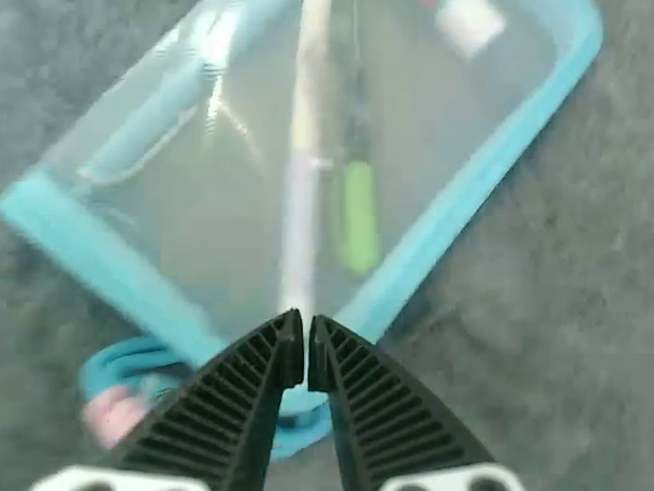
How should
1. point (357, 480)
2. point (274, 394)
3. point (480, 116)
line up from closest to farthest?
1. point (357, 480)
2. point (274, 394)
3. point (480, 116)

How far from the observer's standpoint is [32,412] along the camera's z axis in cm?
17.7

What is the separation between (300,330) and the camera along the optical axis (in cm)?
12.5

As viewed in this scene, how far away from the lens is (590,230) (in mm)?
199

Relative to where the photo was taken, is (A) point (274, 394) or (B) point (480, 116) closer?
(A) point (274, 394)

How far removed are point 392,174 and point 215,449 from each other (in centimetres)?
13.1

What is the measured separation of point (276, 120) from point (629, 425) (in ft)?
0.60

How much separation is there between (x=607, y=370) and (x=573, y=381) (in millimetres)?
15

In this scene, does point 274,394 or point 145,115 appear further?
point 145,115

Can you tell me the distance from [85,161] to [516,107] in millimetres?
169

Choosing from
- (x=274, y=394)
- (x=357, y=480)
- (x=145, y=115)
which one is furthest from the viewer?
(x=145, y=115)

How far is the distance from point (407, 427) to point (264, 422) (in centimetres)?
3.0

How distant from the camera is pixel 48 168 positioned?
7.11 inches

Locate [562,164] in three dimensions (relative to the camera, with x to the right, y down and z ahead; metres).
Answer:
(0.099, -0.034, 0.201)

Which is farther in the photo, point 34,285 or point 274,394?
point 34,285

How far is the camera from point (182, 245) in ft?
0.58

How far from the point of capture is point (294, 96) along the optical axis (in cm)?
18.5

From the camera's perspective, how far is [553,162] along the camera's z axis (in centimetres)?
20.1

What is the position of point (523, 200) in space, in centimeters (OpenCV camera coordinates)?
(8.1, -1.9, 19.8)

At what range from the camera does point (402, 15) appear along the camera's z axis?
202 mm

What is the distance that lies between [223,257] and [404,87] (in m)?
0.10

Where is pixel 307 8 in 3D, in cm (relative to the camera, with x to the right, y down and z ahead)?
(-0.8, -9.6, 19.8)

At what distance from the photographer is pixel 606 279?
196mm
